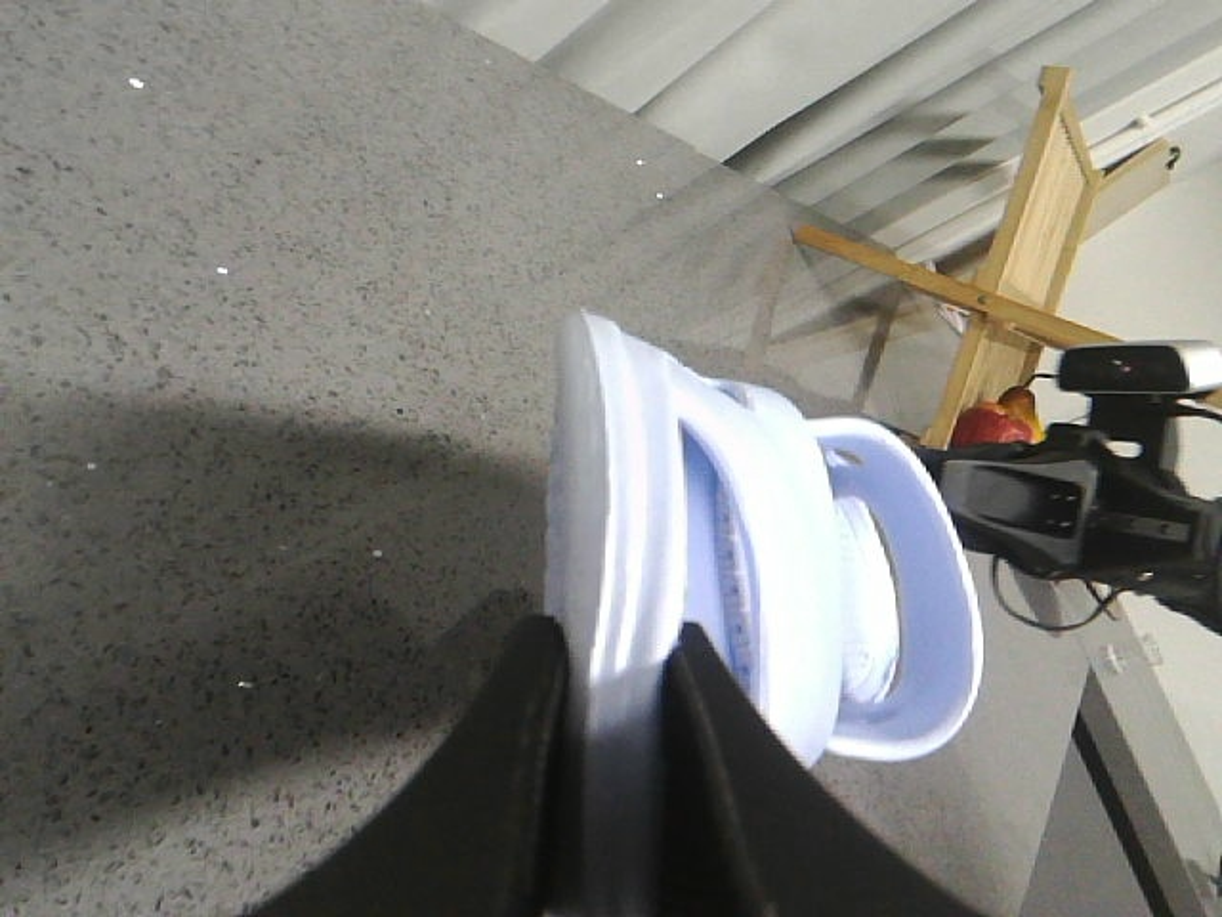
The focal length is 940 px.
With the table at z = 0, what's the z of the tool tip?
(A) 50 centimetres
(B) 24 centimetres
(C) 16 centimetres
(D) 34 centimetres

(C)

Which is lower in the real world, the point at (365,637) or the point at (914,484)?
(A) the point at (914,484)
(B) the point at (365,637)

(B)

